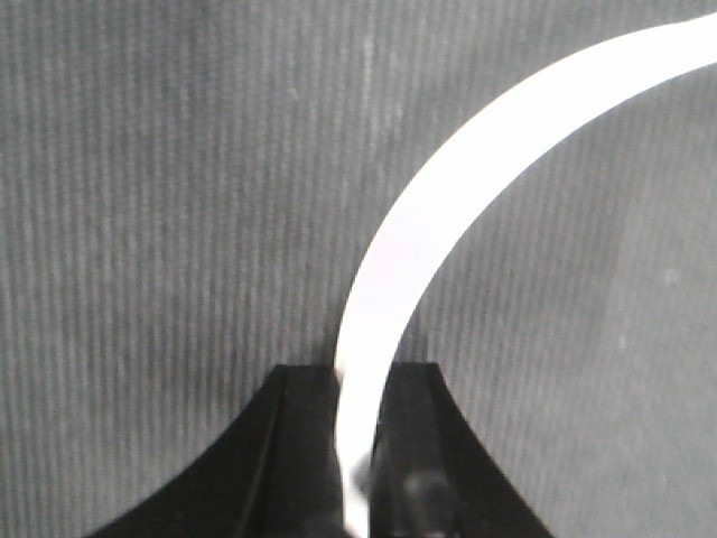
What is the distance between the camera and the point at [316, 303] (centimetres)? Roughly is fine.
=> 11 cm.
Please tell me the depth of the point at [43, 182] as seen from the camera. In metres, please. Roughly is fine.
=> 0.10 m.
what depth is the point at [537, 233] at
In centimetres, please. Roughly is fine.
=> 11 cm.
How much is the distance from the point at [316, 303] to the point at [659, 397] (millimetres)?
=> 76 mm.
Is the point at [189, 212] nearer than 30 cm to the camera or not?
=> Yes.
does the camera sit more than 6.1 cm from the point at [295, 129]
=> Yes.
